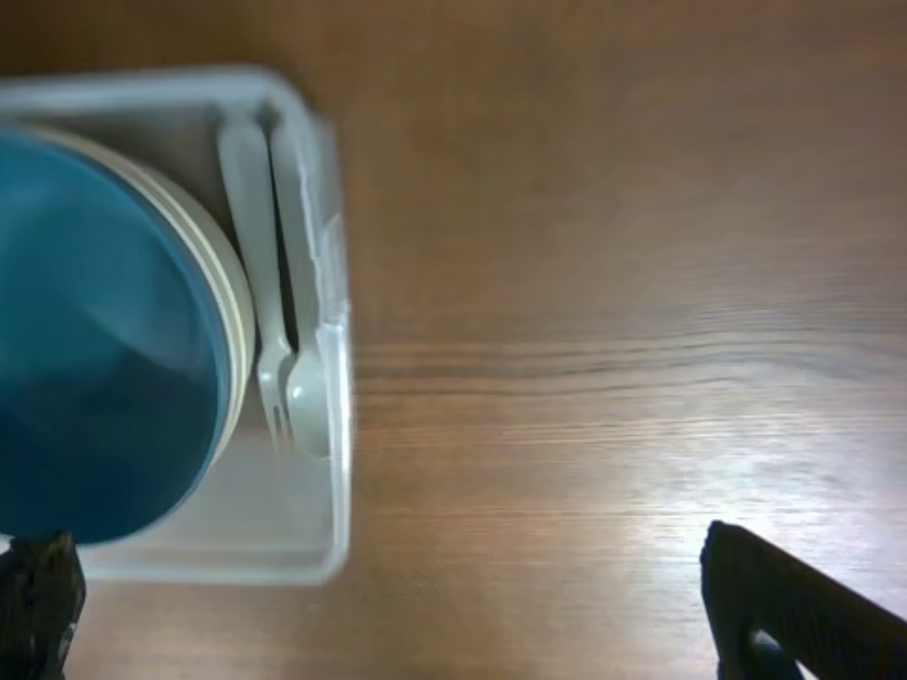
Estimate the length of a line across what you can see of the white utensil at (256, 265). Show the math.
Physical size ≈ 16.9 cm
Edge pixels: (239, 119), (278, 447)
Apparent size = √((278 − 239)² + (447 − 119)²) = 330 px
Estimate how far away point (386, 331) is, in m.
0.307
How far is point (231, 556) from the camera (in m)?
0.367
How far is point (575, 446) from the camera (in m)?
0.315
